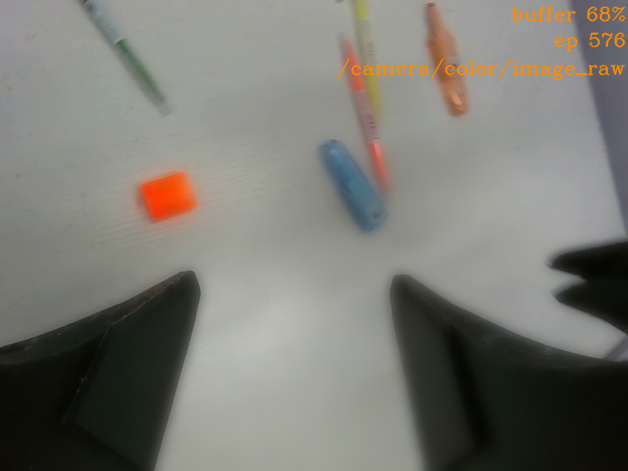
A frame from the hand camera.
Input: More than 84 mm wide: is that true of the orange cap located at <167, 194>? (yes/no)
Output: No
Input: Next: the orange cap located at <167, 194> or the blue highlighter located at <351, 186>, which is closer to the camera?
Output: orange cap
